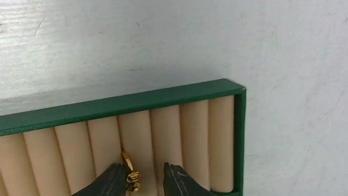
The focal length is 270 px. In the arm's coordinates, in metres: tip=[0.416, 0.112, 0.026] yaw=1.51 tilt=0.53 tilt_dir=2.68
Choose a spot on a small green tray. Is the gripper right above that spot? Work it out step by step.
Small green tray: at (98, 111)
Going straight down, the gripper lands at: (139, 154)
Gap right in the image: about -0.021 m
Gap up in the image: about 0.027 m
Image right, in the arm's axes = (cos(yaw), sin(yaw)) = (cos(1.51), sin(1.51)) = (0.061, 0.998)
Image up, in the arm's axes = (-sin(yaw), cos(yaw)) = (-0.998, 0.061)
Move = gap right * image right + gap up * image up = -0.021 * (0.061, 0.998) + 0.027 * (-0.998, 0.061) = (-0.028, -0.019) m
Target = tip + move = (0.416, 0.112) + (-0.028, -0.019) = (0.388, 0.093) m
Length of the move = sqrt((-0.028)^2 + (-0.019)^2) = 0.034 m
Lined up (within 0.02 m)? 0.034 >= 0.02, so no
